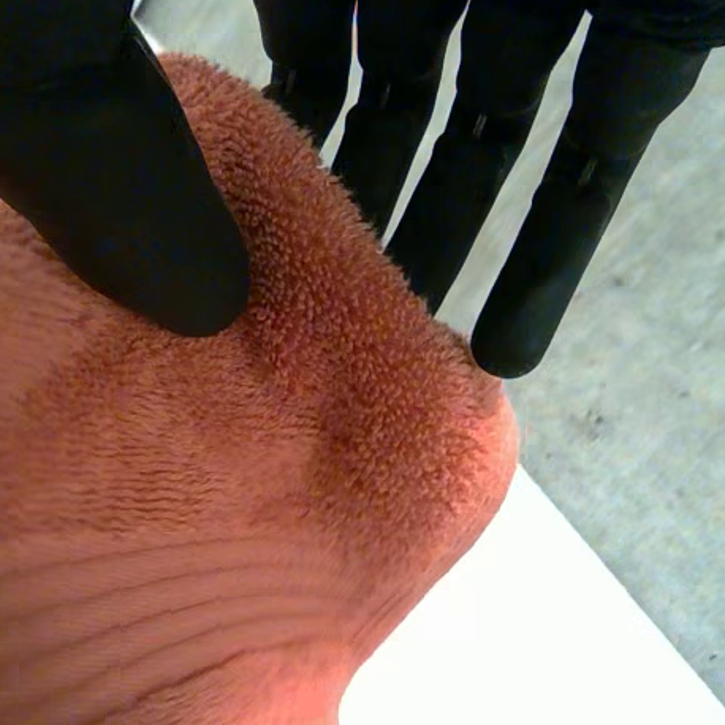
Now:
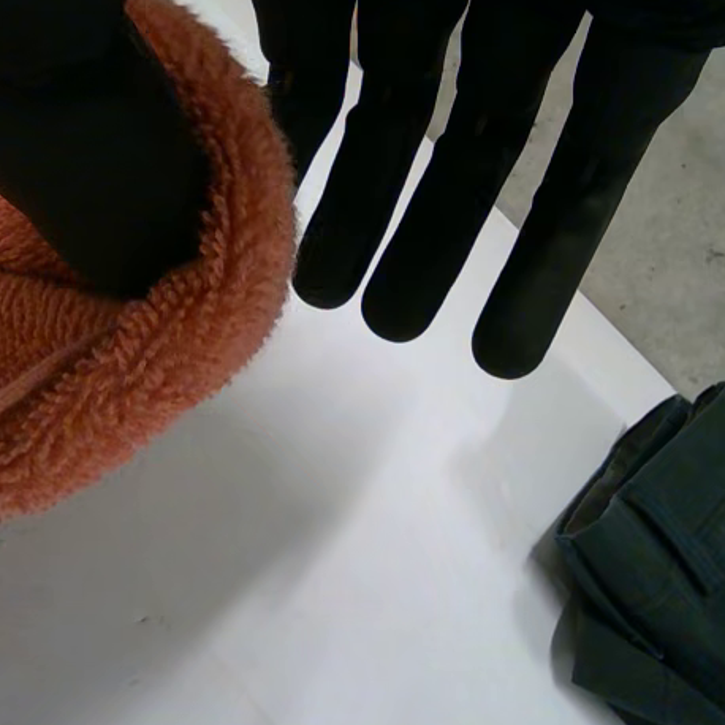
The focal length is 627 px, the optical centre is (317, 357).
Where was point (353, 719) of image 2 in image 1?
out of view
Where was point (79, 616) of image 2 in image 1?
out of view
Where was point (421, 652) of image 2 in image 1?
out of view
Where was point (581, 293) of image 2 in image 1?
[657, 628]
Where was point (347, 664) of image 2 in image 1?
out of view
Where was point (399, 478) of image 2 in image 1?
out of view
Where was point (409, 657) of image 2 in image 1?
out of view
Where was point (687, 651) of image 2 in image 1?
out of view
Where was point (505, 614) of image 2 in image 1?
out of view
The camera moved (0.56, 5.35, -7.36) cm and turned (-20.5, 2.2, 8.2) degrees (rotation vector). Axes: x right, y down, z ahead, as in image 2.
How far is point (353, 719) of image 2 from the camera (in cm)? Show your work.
In image 1: out of view, so can't triangulate
Depth by eye ≈ 19.0 cm
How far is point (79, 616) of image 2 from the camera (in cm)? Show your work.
In image 1: out of view, so can't triangulate
Depth by eye ≈ 16.3 cm
